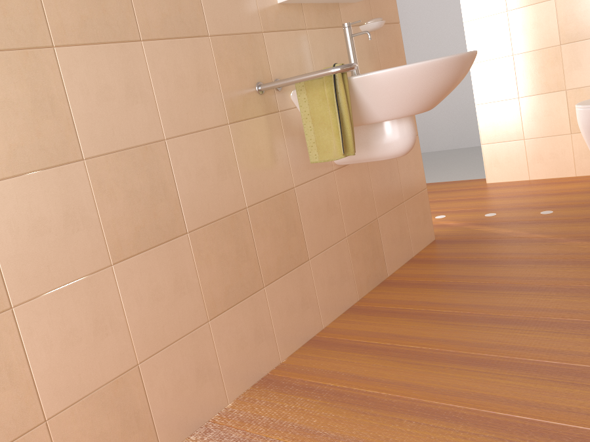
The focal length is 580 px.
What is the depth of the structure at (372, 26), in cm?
245.2
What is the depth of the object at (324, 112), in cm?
190.6
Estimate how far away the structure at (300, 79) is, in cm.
184.4
